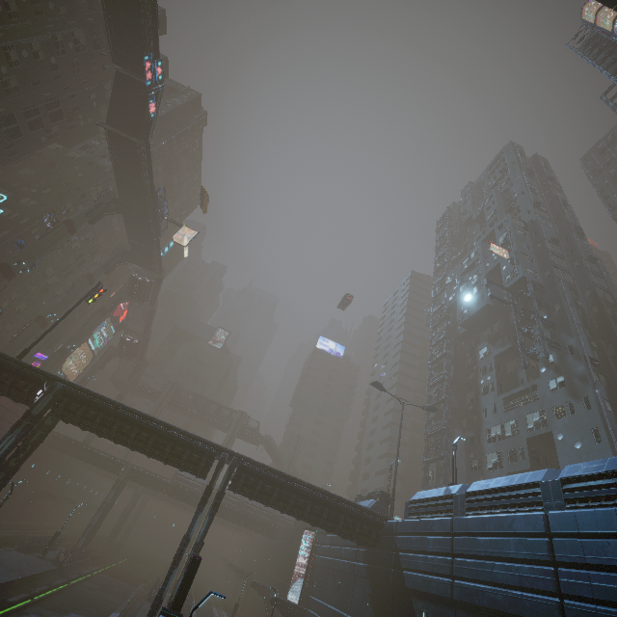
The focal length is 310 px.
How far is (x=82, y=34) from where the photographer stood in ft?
120

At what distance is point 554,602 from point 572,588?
92 centimetres

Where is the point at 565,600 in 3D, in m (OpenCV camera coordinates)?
(9.28, 10.54, 11.15)

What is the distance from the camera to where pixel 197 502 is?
164 feet

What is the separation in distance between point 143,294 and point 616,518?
6137cm

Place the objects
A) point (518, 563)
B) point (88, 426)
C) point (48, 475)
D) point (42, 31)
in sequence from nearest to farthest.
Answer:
point (518, 563)
point (88, 426)
point (42, 31)
point (48, 475)

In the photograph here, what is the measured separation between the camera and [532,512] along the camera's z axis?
1395 centimetres

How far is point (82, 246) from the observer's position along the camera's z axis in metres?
53.1

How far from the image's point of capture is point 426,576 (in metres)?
17.6

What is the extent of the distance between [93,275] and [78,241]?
346 inches

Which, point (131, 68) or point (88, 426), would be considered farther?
point (131, 68)

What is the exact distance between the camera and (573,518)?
12.0 m

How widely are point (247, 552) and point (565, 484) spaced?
75867mm

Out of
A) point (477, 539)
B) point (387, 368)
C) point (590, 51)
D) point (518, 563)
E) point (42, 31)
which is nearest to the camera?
point (518, 563)

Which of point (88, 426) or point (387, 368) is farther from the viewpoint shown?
point (387, 368)

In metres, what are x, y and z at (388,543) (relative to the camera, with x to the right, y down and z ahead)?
(5.76, 16.80, 22.08)

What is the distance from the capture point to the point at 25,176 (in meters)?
46.2

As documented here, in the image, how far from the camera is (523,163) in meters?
59.4

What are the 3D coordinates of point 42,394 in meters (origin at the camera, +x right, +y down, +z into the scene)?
(-19.17, 6.23, 22.27)

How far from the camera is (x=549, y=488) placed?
1373cm

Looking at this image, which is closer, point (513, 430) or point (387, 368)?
point (513, 430)

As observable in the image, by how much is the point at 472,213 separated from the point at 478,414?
43108 mm

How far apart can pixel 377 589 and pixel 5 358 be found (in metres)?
31.4
